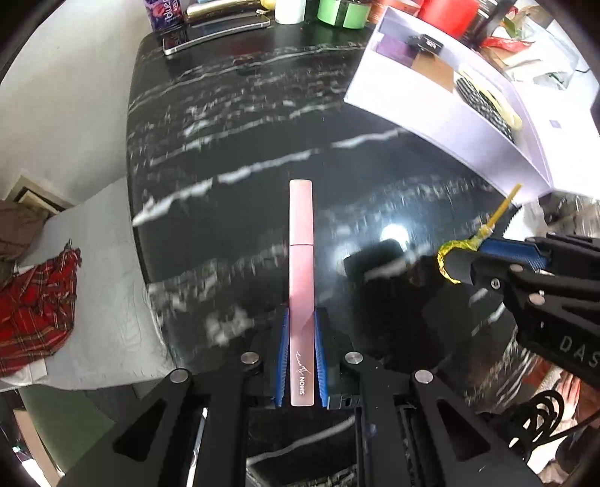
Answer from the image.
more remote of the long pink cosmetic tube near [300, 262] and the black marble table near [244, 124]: black marble table
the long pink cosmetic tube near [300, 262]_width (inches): 0.5
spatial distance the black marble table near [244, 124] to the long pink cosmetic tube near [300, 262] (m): 0.115
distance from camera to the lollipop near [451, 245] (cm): 11.4
